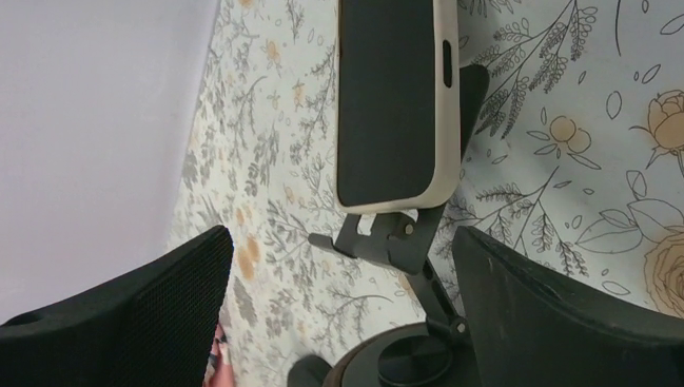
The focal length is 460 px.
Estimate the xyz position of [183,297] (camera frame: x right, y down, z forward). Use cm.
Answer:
(-3.7, 2.4, 10.7)

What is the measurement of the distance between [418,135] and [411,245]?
0.043 meters

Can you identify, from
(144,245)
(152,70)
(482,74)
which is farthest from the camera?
(144,245)

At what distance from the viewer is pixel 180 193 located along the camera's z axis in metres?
0.660

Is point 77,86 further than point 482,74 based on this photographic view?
Yes

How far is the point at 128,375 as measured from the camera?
8.0cm

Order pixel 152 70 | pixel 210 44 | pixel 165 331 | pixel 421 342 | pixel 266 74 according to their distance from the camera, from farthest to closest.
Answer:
1. pixel 152 70
2. pixel 210 44
3. pixel 266 74
4. pixel 421 342
5. pixel 165 331

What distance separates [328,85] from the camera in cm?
30.1

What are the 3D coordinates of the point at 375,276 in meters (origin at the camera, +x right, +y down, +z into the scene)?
(0.023, 0.055, 0.307)

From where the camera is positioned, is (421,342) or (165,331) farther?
(421,342)

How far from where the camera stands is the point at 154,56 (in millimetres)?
465

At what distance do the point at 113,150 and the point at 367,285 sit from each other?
1.333 feet

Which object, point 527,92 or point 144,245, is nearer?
point 527,92

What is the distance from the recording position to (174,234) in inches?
29.47

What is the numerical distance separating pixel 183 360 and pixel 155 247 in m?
0.816

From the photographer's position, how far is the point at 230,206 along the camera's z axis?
0.506m

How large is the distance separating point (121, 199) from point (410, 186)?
1.985 ft

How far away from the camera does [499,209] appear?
0.696 ft

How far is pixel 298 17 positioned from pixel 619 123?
0.220m

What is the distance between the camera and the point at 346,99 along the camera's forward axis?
8.65 inches

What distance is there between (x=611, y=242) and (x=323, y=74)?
7.88 inches

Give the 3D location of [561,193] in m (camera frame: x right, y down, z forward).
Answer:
(0.090, 0.000, 0.185)

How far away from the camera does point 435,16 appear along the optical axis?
17.1 cm
